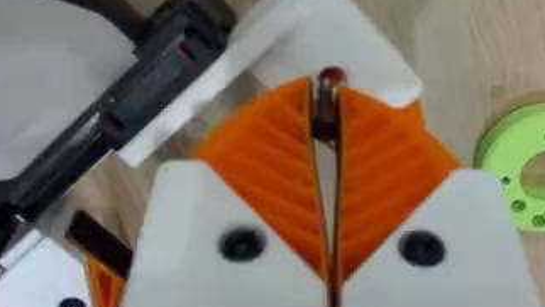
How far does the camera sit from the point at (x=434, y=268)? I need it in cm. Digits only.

11.4

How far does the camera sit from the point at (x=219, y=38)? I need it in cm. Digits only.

19.2

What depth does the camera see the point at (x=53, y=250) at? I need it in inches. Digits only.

9.2

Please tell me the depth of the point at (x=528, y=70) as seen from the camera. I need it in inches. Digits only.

15.1

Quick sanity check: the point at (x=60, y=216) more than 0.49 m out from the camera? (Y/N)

N

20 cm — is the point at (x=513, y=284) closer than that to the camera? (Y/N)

Y

